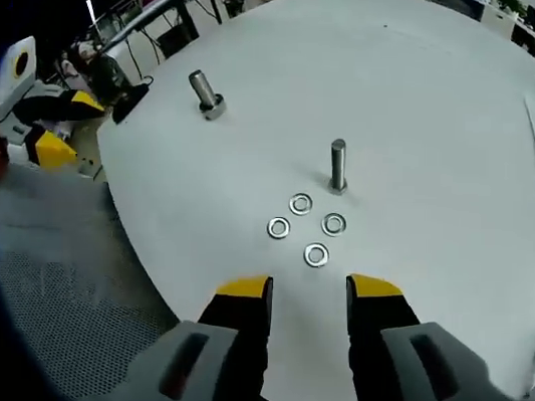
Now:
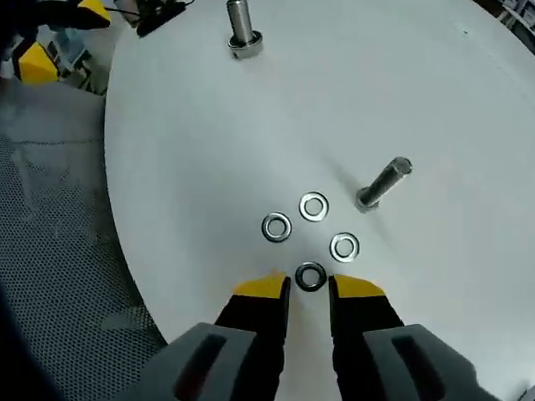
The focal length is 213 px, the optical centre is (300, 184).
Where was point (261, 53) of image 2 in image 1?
[226, 109]
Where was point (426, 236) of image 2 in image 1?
[396, 195]
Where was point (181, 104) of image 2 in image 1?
[176, 166]
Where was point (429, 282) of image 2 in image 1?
[415, 229]
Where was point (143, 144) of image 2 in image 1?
[154, 205]
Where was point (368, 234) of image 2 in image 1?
[348, 209]
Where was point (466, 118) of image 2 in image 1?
[401, 96]
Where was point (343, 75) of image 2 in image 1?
[293, 105]
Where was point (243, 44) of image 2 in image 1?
[211, 107]
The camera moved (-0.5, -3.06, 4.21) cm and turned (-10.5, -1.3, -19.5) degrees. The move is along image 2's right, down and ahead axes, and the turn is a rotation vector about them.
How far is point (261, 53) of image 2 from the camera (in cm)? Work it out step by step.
Match in image 1: (226, 109)
Lens distortion: too large to triangulate
Depth ≈ 19.1 cm
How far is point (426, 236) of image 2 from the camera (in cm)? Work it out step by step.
Match in image 1: (396, 195)
Lens distortion: too large to triangulate
Depth ≈ 12.9 cm
